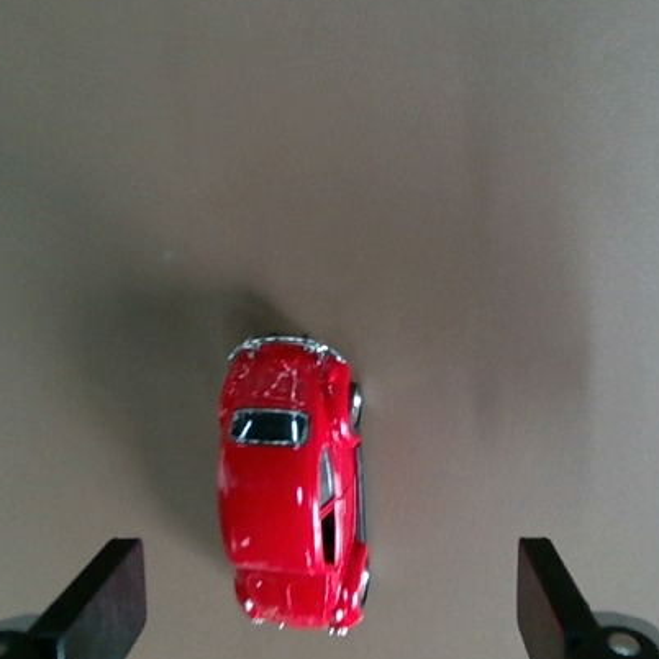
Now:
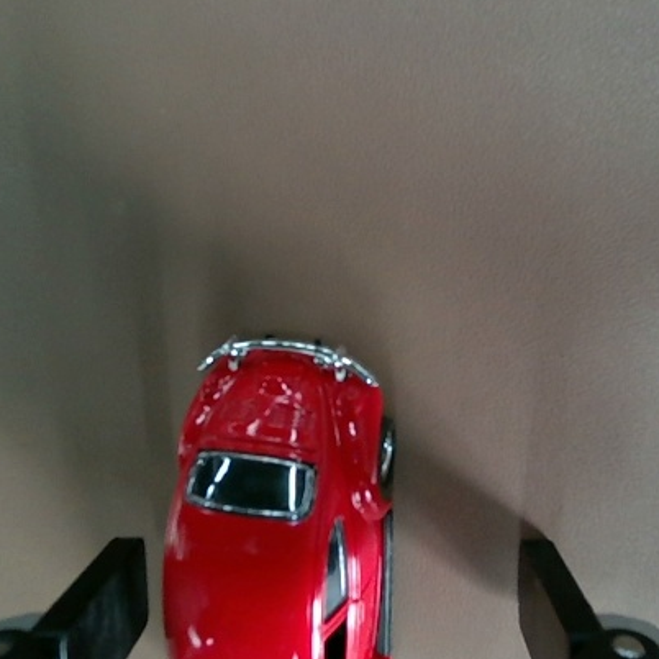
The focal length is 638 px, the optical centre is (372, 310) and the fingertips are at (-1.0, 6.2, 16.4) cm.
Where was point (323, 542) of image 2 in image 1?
[315, 460]
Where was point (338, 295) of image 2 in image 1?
[318, 304]
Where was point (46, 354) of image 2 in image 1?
[119, 357]
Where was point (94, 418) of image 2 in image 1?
[154, 399]
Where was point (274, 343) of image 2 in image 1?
[274, 339]
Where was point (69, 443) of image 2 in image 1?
[137, 418]
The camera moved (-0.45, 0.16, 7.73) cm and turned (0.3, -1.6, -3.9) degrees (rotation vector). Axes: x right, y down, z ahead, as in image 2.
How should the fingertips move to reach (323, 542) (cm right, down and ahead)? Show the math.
Match in image 1: (315, 460)
Lens distortion: small
With the camera's turn undone = (315, 460) rotated by (-0.3, 1.6, 3.9) degrees = (323, 460)
Disparity in y = 460 - 542 = -82 px
Pixels from centre = 460 - 310 = 150 px
Depth = (focal length × move down - pixels from centre × move ahead) / disparity = (638 × 0.16 - 150 × 7.73) / (-82) = (102.08 - 1159.5) / (-82) = -1057.42 / (-82) = 12.9 cm
Right of the camera = (x - centre x) × depth / focal length = (323 - 372) × 12.9 / 638 = -1.0 cm
Down from the camera = (y - centre y) × depth / focal length = (542 - 310) × 12.9 / 638 = 4.7 cm
From the fingertips = (right, down, depth) - fingertips = (-1.0, 4.7, 12.9) - (-1.0, 6.2, 16.4) = (0.0, -1.5, -3.5) cm
Would the fingertips close on that exact spot? no
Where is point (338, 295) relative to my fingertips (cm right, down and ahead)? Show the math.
Match in image 1: (318, 304)
Lens distortion: small
With the camera's turn undone = (318, 304) rotated by (-0.3, 1.6, 3.9) degrees = (336, 304)
Disparity in y = 304 - 295 = 9 px, too small to triangulate
Depth ≈ 14.5 cm
Right of the camera = (x - centre x) × depth / focal length = (338 - 372) × 14.5 / 638 = -0.8 cm
Down from the camera = (y - centre y) × depth / focal length = (295 - 310) × 14.5 / 638 = -0.3 cm
From the fingertips = (right, down, depth) - fingertips = (-0.8, -0.3, 14.5) - (-1.0, 6.2, 16.4) = (0.2, -6.5, -1.9) cm
Would the fingertips close on that exact spot? no
